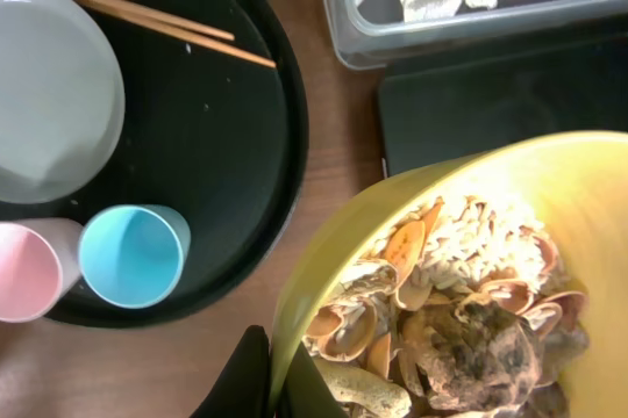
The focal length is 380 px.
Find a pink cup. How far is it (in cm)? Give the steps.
Pixel: (15, 257)
Endpoints: (18, 221), (18, 322)
Apparent span = 322 - 221 = 101 px
Real span ≈ 7.6 cm
Distance from the camera = focal length × real span / apparent span = 380 × 7.6 / 101 = 28.6 cm
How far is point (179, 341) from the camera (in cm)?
37.9
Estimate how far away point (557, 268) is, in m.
0.108
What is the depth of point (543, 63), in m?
0.344
